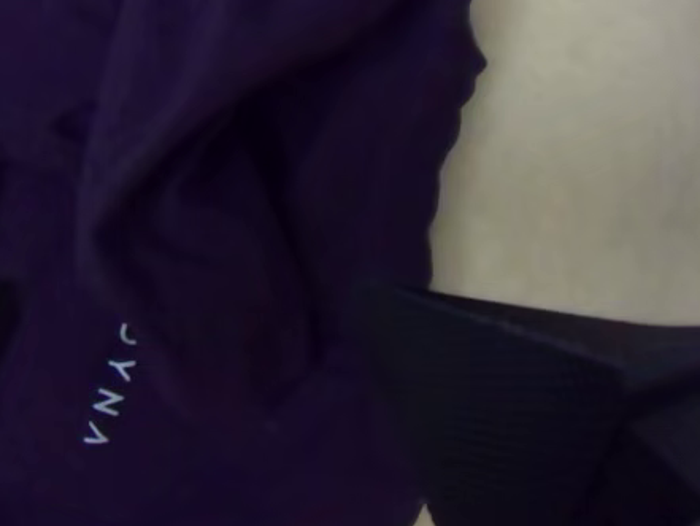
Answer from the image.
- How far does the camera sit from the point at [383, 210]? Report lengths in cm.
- about 18.0 centimeters
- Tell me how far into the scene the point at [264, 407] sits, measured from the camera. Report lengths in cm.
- about 18.3 centimeters
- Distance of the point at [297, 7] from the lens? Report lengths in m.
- about 0.158 meters
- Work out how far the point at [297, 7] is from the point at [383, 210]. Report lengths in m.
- about 0.071 meters
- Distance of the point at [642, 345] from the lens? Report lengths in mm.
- about 60 millimeters
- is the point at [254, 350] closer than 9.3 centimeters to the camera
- no
